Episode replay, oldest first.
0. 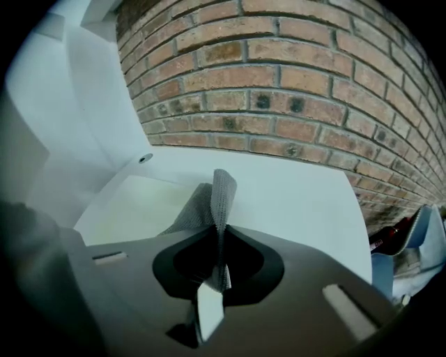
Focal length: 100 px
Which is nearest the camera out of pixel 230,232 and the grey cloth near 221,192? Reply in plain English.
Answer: Pixel 230,232 and the grey cloth near 221,192 differ in depth, and the closer of them is pixel 230,232.
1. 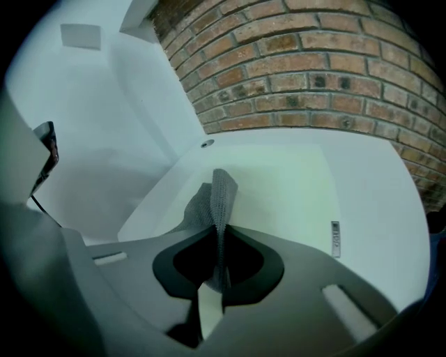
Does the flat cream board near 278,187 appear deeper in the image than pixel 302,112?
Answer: no
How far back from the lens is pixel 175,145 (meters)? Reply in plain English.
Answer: The camera depth at pixel 175,145 is 0.448 metres.
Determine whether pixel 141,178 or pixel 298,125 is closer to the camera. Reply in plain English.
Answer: In this photo, of pixel 141,178 and pixel 298,125, the one closer to the camera is pixel 298,125.
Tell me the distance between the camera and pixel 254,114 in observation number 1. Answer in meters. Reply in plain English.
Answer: The distance from the camera to pixel 254,114 in observation number 1 is 0.353 metres.
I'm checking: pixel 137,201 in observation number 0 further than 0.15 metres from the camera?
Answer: yes
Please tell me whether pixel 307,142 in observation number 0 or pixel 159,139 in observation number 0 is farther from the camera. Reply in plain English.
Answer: In terms of distance to the camera, between pixel 307,142 in observation number 0 and pixel 159,139 in observation number 0 the larger belongs to pixel 159,139 in observation number 0.
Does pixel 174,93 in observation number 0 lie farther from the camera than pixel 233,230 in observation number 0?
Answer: yes
